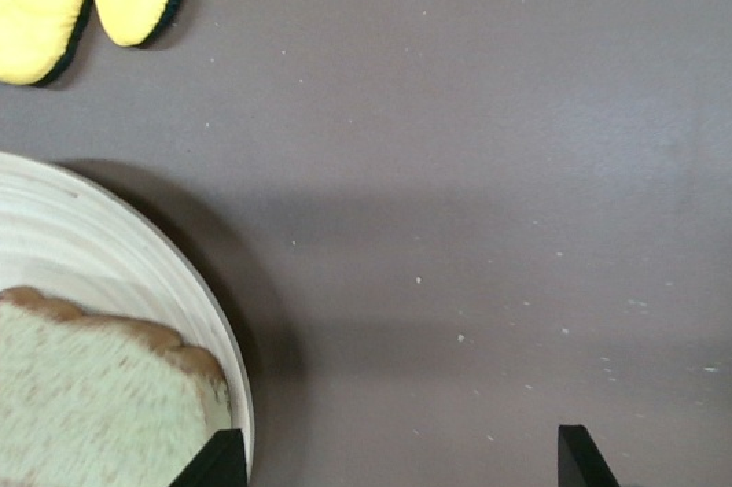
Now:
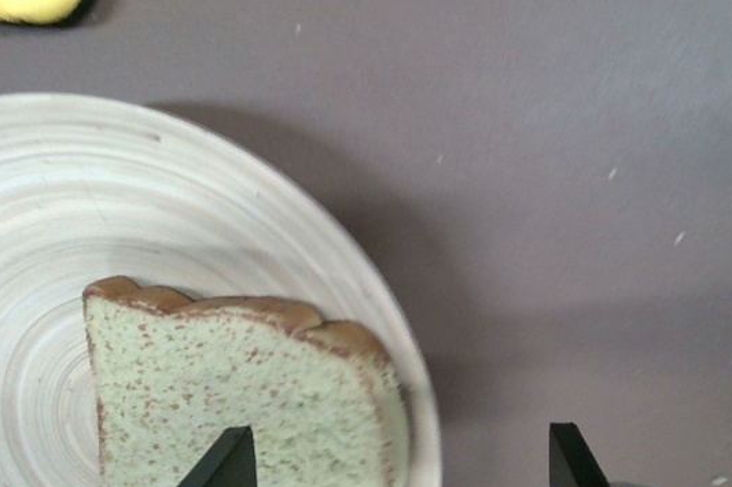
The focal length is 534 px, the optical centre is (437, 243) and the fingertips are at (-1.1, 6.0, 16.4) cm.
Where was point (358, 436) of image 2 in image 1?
[190, 433]
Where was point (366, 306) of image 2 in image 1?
[212, 338]
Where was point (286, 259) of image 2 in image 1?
[161, 295]
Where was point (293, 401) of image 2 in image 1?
[147, 401]
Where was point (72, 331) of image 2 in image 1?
out of view
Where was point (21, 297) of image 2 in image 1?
out of view
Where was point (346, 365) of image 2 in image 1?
[188, 380]
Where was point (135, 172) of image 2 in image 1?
[53, 214]
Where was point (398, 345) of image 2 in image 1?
[231, 370]
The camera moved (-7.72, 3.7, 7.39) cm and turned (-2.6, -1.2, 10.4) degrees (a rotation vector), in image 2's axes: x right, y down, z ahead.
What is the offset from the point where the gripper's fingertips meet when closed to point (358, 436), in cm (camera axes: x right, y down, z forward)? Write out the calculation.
In image 1: (190, 433)
Lens distortion: small
Without the rotation = (190, 433) rotated by (2.6, 1.2, -10.4) degrees = (242, 444)
Parallax in x = 242 − 358 = -116 px
Pixels from centre = 242 − 437 = -195 px
Depth = (focal length × move right − pixels from centre × move ahead) / parallax = (534 × (-7.72) − (-195) × 7.39) / (-116) = (-4122.48 − (-1441.05)) / (-116) = -2681.43 / (-116) = 23.1 cm
Right of the camera = (x − centre x) × depth / focal length = (358 − 437) × 23.1 / 534 = -3.4 cm
Down from the camera = (y − centre y) × depth / focal length = (436 − 243) × 23.1 / 534 = 8.3 cm
From the fingertips = (right, down, depth) − fingertips = (-3.4, 8.3, 23.1) − (-1.1, 6.0, 16.4) = (-2.3, 2.3, 6.7) cm
Is that point where the fingertips would close? no
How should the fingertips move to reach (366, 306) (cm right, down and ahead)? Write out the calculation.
In image 1: (212, 338)
Lens distortion: small
Without the rotation = (212, 338) rotated by (2.6, 1.2, -10.4) degrees = (245, 350)
Parallax in x = 245 − 366 = -121 px
Pixels from centre = 245 − 437 = -192 px
Depth = (focal length × move right − pixels from centre × move ahead) / parallax = (534 × (-7.72) − (-192) × 7.39) / (-121) = (-4122.48 − (-1418.88)) / (-121) = -2703.6 / (-121) = 22.3 cm
Right of the camera = (x − centre x) × depth / focal length = (366 − 437) × 22.3 / 534 = -3.0 cm
Down from the camera = (y − centre y) × depth / focal length = (306 − 243) × 22.3 / 534 = 2.6 cm
From the fingertips = (right, down, depth) − fingertips = (-3.0, 2.6, 22.3) − (-1.1, 6.0, 16.4) = (-1.9, -3.4, 5.9) cm
Is that point where the fingertips would close? no
